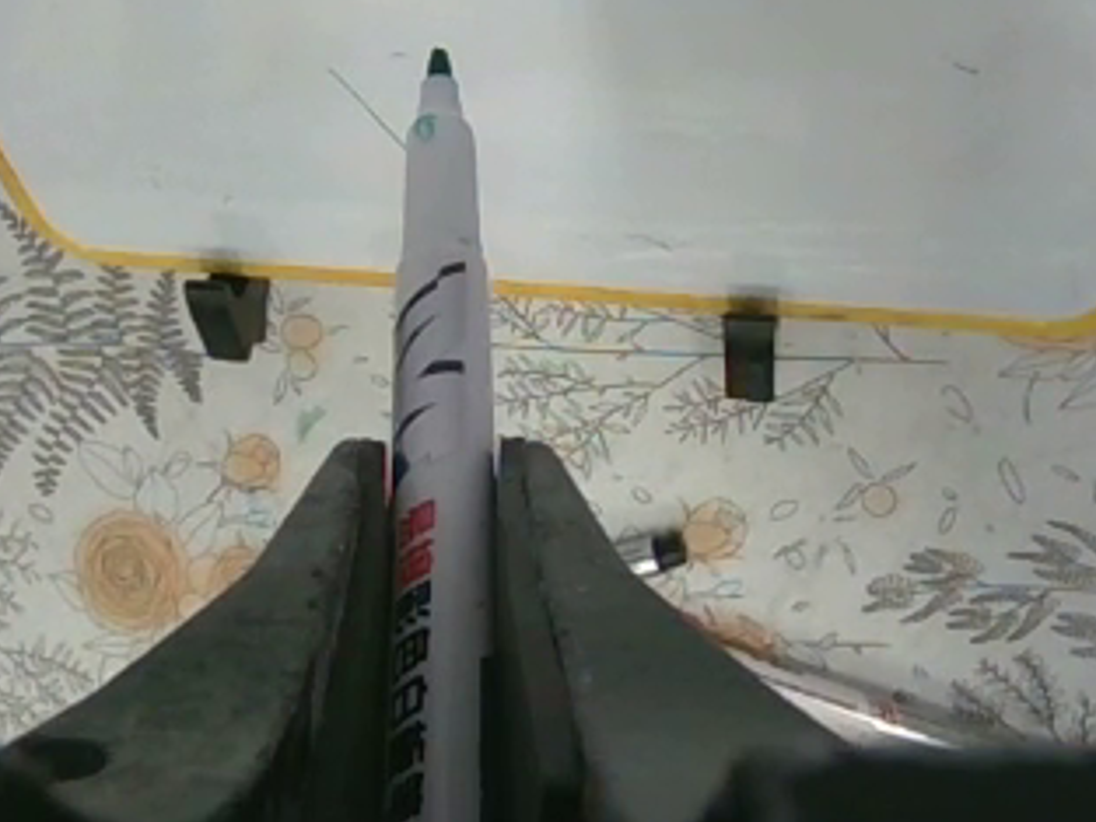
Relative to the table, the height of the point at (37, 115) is 70 mm.
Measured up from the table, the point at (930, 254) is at 44 mm.
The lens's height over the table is 422 mm.
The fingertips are 281 mm off the table.
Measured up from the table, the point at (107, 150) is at 59 mm.
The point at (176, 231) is 33 mm above the table.
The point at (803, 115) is 79 mm above the table.
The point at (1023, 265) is 42 mm above the table.
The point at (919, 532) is 0 mm above the table.
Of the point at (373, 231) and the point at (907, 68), the point at (907, 68) is higher.
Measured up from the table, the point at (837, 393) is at 0 mm.
